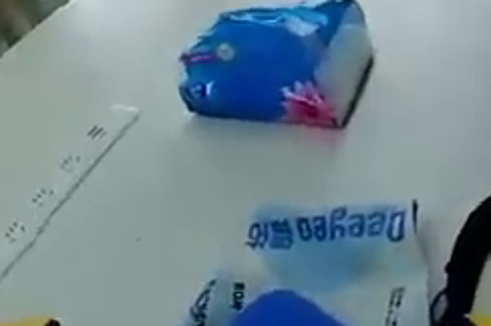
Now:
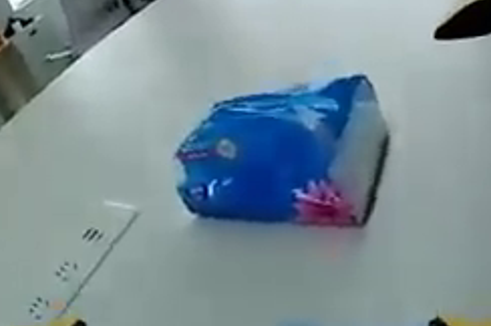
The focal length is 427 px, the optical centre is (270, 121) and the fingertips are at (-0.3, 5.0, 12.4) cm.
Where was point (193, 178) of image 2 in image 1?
[194, 78]
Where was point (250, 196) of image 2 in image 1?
[243, 95]
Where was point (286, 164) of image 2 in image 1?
[278, 66]
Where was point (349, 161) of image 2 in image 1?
[334, 69]
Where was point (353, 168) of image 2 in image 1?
[337, 75]
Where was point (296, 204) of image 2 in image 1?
[284, 102]
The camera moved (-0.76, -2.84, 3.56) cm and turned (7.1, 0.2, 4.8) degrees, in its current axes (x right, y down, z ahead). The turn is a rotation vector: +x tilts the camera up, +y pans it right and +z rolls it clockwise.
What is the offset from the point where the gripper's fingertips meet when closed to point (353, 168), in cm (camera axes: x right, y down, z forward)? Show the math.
In image 1: (337, 75)
Lens distortion: small
With the camera's turn undone = (337, 75) rotated by (-7.1, -0.2, -4.8) degrees = (333, 123)
Shift in y = 123 - 168 = -45 px
Pixels from centre = 123 - 121 = 2 px
Depth = (focal length * move down - pixels from centre * move ahead) / shift = (427 * (-2.84) - 2 * 3.56) / (-45) = (-1212.68 - 7.12) / (-45) = -1219.8 / (-45) = 27.1 cm
Right of the camera = (x - centre x) * depth / focal length = (353 - 270) * 27.1 / 427 = 5.3 cm
Down from the camera = (y - centre y) * depth / focal length = (168 - 121) * 27.1 / 427 = 3.0 cm
From the fingertips = (right, down, depth) - fingertips = (5.3, 3.0, 27.1) - (-0.3, 5.0, 12.4) = (5.6, -2.0, 14.7) cm
Between the fingers? no
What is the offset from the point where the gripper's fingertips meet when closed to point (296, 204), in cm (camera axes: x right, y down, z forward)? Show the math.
In image 1: (284, 102)
Lens distortion: small
With the camera's turn undone = (284, 102) rotated by (-7.1, -0.2, -4.8) degrees = (283, 154)
Shift in y = 154 - 204 = -50 px
Pixels from centre = 154 - 121 = 33 px
Depth = (focal length * move down - pixels from centre * move ahead) / shift = (427 * (-2.84) - 33 * 3.56) / (-50) = (-1212.68 - 117.48) / (-50) = -1330.16 / (-50) = 26.6 cm
Right of the camera = (x - centre x) * depth / focal length = (296 - 270) * 26.6 / 427 = 1.6 cm
Down from the camera = (y - centre y) * depth / focal length = (204 - 121) * 26.6 / 427 = 5.2 cm
From the fingertips = (right, down, depth) - fingertips = (1.6, 5.2, 26.6) - (-0.3, 5.0, 12.4) = (1.9, 0.2, 14.2) cm
Between the fingers? no
